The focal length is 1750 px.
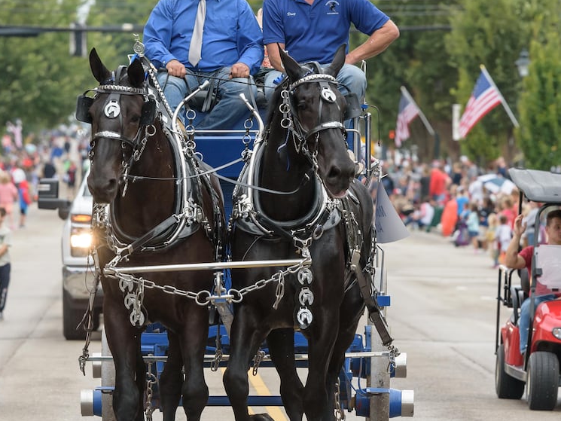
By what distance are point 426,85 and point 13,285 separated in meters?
44.5

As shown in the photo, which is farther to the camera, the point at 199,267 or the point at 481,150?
the point at 481,150

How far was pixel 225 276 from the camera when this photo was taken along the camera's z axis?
10278mm

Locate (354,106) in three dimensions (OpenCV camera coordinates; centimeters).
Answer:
(46, -65, 1095)

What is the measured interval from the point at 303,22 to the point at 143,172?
5.68ft

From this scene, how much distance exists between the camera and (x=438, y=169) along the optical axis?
5653 centimetres

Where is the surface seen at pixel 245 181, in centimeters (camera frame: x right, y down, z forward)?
(-21, -17, 1049)

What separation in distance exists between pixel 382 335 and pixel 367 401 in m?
0.46

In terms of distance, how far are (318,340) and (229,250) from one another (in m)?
0.81

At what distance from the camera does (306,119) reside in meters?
9.98

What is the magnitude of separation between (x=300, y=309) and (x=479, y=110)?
35.1 metres

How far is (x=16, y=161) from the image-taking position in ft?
258

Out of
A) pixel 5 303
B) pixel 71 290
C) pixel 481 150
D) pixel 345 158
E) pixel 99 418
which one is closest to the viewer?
pixel 345 158

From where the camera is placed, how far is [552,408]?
53.7ft

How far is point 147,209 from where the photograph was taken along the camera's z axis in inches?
400

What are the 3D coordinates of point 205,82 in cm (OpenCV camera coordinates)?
(-47, -81, 1102)

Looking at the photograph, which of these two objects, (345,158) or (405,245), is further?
(405,245)

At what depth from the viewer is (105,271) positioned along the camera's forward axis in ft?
33.2

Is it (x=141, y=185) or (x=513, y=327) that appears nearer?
(x=141, y=185)

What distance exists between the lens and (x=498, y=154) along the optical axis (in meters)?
64.4

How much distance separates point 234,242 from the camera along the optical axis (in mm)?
10564

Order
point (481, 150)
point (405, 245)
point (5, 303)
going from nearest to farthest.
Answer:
1. point (5, 303)
2. point (405, 245)
3. point (481, 150)

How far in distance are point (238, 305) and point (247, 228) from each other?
48 cm
